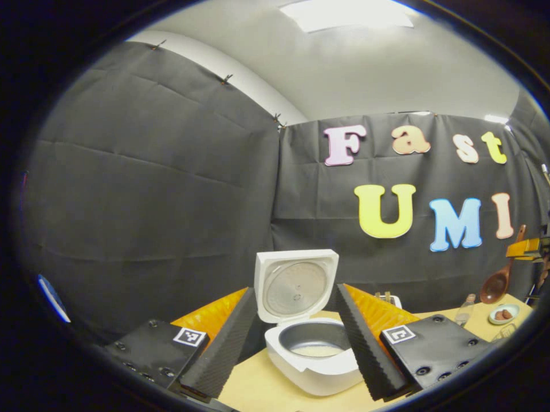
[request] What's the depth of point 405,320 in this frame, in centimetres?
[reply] Roughly 6.9 cm
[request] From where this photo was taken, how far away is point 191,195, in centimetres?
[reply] Roughly 76.5 cm
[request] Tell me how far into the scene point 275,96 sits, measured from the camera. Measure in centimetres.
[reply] Roughly 263.4 cm
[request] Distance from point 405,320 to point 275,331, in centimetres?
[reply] Roughly 48.3 cm
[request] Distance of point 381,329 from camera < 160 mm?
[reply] Yes
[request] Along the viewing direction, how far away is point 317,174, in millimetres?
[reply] Roughly 1141 mm
